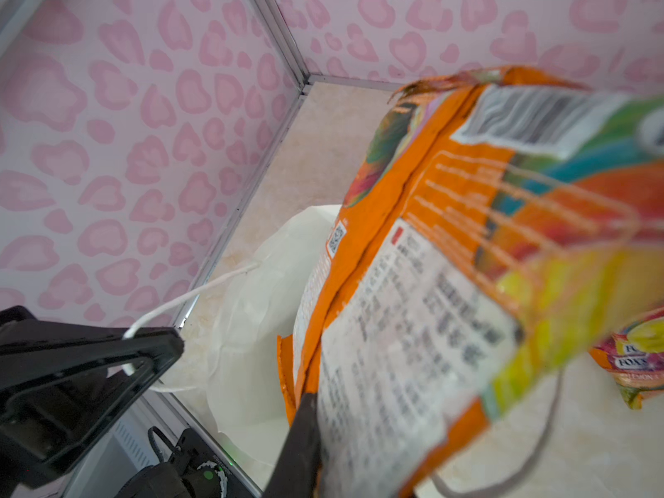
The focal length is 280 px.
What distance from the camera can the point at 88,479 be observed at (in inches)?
21.70

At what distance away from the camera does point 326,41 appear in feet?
1.970

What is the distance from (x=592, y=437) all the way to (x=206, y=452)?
551 millimetres

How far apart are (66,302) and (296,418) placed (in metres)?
0.610

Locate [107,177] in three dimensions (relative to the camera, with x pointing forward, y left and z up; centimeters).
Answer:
(47.6, 37.9, 11.3)

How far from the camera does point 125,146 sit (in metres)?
0.482

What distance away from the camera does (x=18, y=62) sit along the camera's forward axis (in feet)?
1.185

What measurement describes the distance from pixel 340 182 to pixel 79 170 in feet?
1.404

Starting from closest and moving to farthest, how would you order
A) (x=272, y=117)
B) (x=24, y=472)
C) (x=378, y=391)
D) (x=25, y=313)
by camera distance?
1. (x=378, y=391)
2. (x=24, y=472)
3. (x=25, y=313)
4. (x=272, y=117)

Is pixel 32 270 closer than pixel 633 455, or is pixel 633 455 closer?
pixel 633 455

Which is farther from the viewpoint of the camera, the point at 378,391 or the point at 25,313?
the point at 25,313

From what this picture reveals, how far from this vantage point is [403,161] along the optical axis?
0.287 ft

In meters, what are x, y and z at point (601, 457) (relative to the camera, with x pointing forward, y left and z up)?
(0.307, -0.305, -0.220)

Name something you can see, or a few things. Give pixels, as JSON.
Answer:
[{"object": "orange pouch", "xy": [414, 301]}]

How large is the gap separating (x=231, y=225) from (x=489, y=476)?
24.63 inches

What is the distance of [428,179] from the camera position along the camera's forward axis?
0.076m

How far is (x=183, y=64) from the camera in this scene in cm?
50.9

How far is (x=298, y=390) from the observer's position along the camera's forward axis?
100 millimetres
